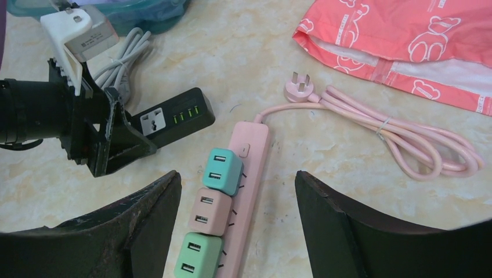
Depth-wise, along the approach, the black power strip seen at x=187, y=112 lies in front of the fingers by 6.5 in.
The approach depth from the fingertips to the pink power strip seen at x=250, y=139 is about 4.6 in.
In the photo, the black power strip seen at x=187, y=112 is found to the left of the gripper.
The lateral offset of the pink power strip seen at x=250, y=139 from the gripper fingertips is 0.4 in right.
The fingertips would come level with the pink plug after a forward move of 6.9 in.
